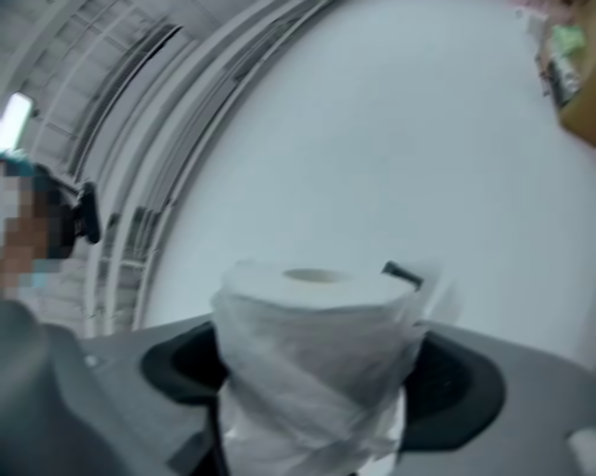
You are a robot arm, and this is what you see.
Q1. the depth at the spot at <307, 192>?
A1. around 69.5 cm

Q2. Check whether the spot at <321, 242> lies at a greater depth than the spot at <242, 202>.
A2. no

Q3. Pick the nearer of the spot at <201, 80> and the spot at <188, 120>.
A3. the spot at <201, 80>

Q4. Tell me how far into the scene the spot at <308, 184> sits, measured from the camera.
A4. around 70.0 cm

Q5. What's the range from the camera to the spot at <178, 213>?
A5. around 133.9 cm

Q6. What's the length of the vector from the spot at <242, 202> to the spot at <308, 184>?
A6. around 38.8 cm

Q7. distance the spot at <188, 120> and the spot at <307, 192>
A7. around 130.3 cm

